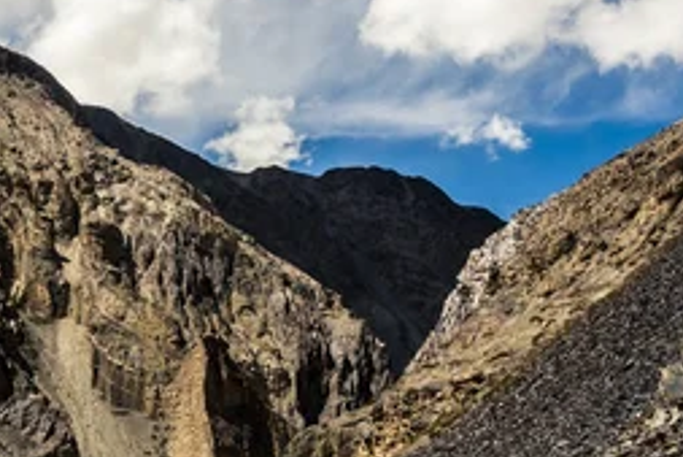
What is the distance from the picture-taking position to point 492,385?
62343 mm

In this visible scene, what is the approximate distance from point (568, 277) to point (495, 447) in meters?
23.9

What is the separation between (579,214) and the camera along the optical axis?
77.9m

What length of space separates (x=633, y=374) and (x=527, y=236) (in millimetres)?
35513

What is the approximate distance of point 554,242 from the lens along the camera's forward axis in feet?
253

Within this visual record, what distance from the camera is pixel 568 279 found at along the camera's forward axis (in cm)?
7170

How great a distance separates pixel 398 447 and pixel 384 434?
260 centimetres

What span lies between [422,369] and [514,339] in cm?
683

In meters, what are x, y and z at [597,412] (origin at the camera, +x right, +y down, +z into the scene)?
(10.21, 7.48, 46.48)

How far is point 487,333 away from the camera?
237 feet

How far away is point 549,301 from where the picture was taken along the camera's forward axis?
70.0 m

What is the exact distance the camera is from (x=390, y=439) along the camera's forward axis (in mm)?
65875

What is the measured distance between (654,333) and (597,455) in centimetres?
907

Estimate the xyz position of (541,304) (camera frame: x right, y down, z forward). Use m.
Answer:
(12.01, 4.74, 70.53)

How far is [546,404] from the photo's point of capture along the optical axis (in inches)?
1997

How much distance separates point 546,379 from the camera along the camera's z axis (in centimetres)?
5376

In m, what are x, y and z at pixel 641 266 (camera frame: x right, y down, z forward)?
(16.01, 2.20, 63.63)
